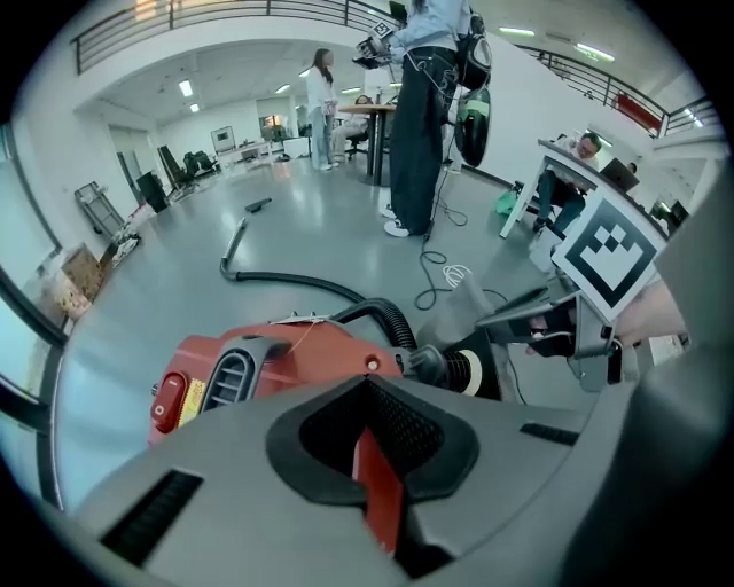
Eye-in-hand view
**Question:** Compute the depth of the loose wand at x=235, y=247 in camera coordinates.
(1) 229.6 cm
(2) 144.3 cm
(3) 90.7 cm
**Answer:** (3) 90.7 cm

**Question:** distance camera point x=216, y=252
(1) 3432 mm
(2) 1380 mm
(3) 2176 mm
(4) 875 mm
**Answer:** (4) 875 mm

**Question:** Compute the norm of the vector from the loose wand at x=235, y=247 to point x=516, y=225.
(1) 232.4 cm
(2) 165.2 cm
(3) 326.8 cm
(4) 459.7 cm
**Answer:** (1) 232.4 cm

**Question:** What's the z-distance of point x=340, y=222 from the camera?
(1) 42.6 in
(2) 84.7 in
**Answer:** (1) 42.6 in

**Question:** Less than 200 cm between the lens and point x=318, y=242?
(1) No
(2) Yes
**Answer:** (2) Yes

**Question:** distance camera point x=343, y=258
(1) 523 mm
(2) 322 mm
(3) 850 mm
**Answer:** (3) 850 mm

